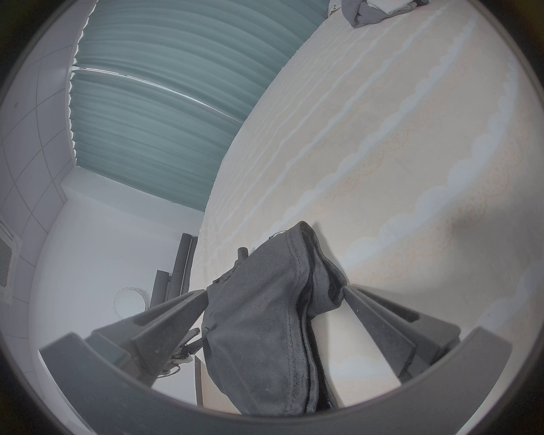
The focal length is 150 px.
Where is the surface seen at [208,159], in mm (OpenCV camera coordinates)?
(-781, -721, 1655)

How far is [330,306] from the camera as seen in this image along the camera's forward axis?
8.6 centimetres

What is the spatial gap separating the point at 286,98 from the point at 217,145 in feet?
4.72

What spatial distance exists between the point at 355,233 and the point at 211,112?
5.539 ft

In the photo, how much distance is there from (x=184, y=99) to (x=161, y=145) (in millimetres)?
632

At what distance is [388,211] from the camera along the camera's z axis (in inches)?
3.29

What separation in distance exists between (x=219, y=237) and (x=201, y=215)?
218.0 cm

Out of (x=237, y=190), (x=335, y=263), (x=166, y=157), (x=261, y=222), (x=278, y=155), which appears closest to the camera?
(x=335, y=263)

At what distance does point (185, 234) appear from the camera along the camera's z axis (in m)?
2.07

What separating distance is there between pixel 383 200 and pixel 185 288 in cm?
221.7

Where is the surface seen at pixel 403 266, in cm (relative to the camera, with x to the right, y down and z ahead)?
(7.7, 2.9, 6.6)

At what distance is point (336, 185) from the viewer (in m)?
0.13

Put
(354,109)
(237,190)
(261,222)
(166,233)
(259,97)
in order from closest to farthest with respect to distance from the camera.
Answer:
(354,109) → (261,222) → (237,190) → (259,97) → (166,233)

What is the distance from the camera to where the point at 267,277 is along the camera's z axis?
0.412 feet

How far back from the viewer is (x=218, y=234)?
430mm

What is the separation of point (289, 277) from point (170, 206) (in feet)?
8.42

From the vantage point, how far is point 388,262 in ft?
0.24

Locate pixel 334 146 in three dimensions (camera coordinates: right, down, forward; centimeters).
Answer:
(6.9, -7.8, 14.4)

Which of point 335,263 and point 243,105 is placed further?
point 243,105

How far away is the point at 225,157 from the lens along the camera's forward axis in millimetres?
1218

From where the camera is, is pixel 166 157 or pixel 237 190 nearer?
pixel 237 190

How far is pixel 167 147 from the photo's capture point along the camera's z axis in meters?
1.43

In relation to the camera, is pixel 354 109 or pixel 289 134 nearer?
pixel 354 109
